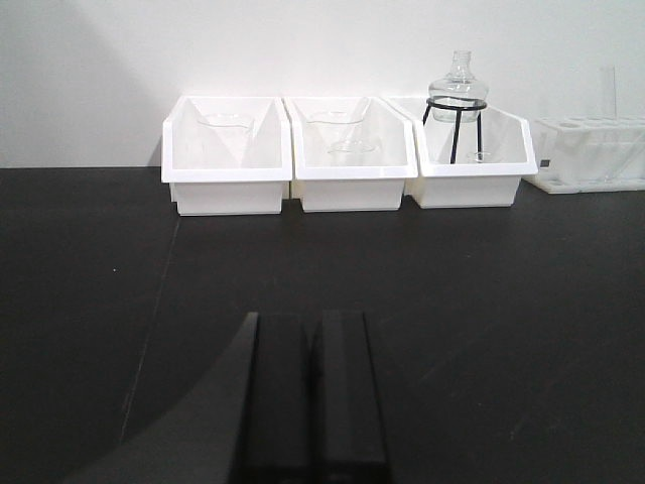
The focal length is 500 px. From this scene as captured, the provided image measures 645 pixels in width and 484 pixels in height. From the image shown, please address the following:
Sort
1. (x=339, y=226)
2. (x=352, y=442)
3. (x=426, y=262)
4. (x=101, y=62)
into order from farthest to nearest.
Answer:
(x=101, y=62)
(x=339, y=226)
(x=426, y=262)
(x=352, y=442)

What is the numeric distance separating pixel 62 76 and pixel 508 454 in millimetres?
739

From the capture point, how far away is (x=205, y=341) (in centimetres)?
39.8

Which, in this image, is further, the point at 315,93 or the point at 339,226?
the point at 315,93

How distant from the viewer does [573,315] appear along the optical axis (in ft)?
1.459

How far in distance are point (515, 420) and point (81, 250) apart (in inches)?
17.42

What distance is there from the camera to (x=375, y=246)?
56.0 centimetres

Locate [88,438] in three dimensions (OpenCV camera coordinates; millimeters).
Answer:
(-136, 135, 309)

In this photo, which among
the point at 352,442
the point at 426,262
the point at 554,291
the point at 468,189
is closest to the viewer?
the point at 352,442

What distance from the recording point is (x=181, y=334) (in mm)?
406

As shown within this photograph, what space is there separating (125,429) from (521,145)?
572 millimetres

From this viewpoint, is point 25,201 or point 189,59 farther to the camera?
point 189,59

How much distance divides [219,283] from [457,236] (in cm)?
28.6

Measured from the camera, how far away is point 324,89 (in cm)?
79.5

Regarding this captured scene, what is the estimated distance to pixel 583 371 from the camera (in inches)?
14.77

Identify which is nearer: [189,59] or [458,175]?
[458,175]

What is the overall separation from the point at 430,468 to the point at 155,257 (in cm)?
49.2

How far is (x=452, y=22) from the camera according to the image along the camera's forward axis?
773 millimetres

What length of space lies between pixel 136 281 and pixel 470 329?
30.8cm

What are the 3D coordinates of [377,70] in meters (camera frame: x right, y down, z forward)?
(0.106, -0.235, 0.791)

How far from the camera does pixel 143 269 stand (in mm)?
502

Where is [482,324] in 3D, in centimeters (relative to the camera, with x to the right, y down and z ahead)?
(14.7, 9.0, 42.9)

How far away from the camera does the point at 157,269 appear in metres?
0.502
